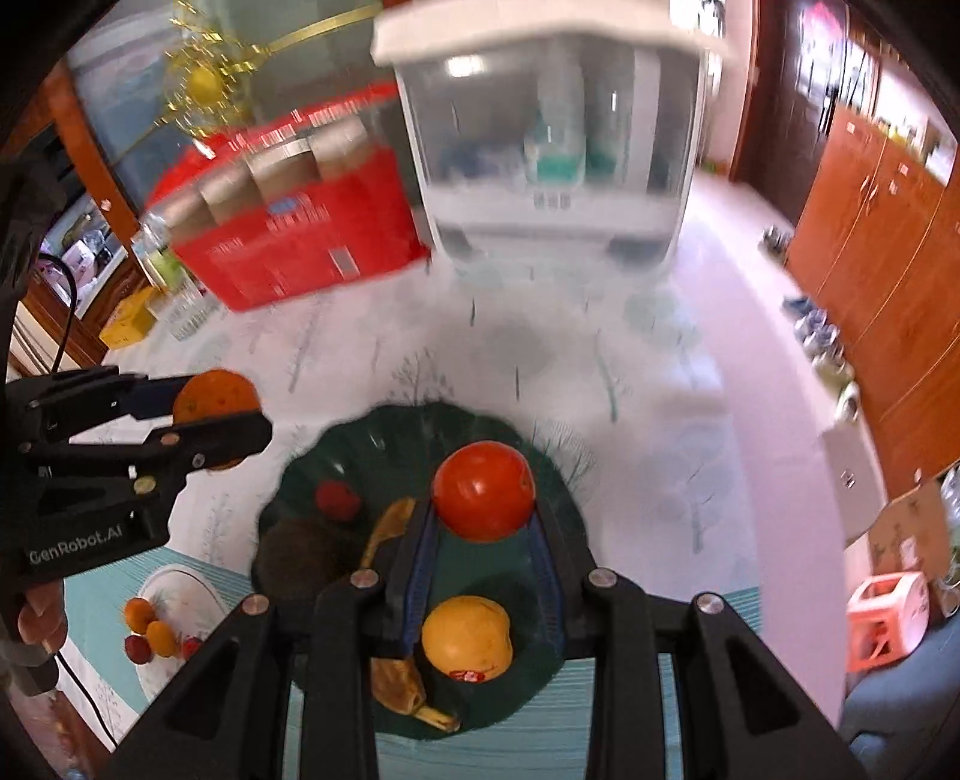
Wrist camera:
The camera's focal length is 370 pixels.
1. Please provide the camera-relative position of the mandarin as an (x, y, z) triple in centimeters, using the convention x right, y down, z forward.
(-11.0, -0.9, 12.3)
